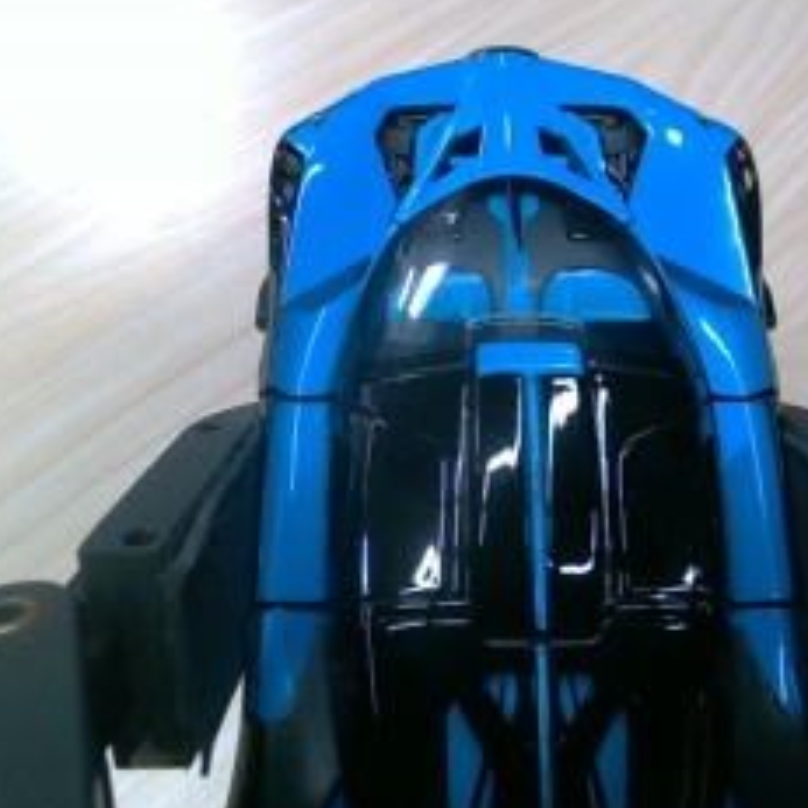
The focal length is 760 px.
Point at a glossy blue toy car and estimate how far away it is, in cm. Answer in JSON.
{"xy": [526, 592], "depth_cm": 7.6}
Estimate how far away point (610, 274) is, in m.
0.09
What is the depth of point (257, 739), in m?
0.07
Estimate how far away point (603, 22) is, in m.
0.31
